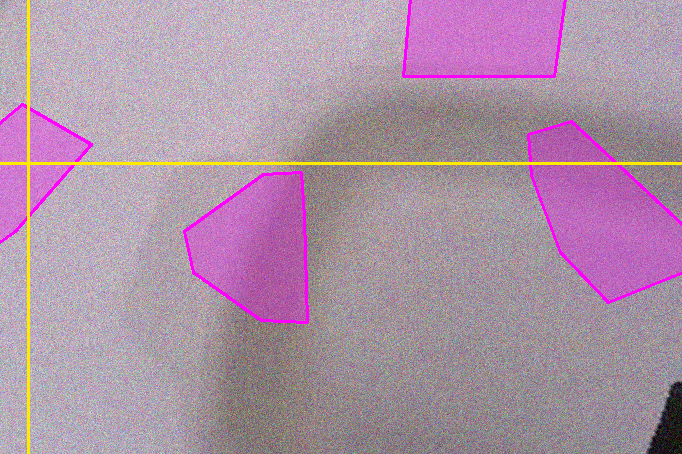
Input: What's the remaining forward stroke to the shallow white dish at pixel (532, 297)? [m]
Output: The shallow white dish at pixel (532, 297) is 0.127 m ahead.
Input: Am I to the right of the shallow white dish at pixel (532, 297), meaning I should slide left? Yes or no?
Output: No
